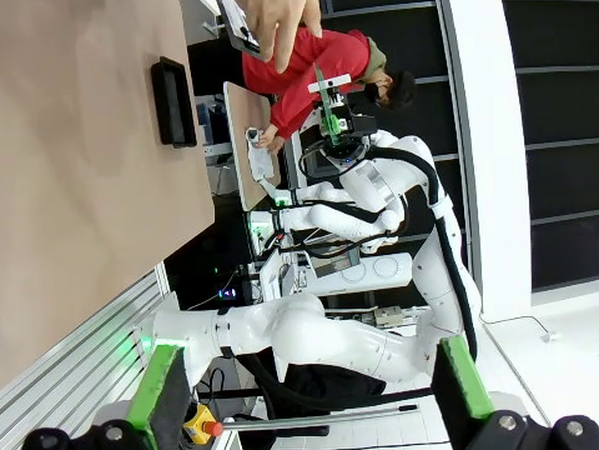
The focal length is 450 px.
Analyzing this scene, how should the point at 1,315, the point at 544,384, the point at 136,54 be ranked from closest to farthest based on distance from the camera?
the point at 1,315 < the point at 136,54 < the point at 544,384

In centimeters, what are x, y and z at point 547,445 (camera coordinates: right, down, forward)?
(6.8, 6.1, 10.1)

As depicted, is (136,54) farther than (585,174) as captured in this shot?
No

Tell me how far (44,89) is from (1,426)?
0.45 m

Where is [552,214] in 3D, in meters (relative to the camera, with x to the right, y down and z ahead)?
(2.859, -0.118, 4.574)

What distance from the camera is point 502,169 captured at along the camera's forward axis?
172.38 inches

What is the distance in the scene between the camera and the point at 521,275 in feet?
14.95

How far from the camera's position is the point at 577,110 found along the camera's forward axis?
428.9 centimetres

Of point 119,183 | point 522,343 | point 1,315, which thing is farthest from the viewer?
point 522,343

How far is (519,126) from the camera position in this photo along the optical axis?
4.29 m

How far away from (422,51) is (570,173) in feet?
7.10

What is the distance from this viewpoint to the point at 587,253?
4619 mm

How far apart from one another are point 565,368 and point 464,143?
2485 millimetres

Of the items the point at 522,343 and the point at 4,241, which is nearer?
the point at 4,241

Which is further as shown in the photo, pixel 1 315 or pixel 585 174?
pixel 585 174

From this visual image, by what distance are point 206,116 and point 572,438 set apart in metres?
2.43

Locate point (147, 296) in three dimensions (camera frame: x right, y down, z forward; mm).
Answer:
(-350, 165, 995)

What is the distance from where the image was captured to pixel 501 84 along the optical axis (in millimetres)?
4222

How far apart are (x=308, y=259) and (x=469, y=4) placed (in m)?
3.29

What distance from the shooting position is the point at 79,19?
57.2cm

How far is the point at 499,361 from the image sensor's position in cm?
390.2

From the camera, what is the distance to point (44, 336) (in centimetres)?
43.9

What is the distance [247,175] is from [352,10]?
3168 millimetres
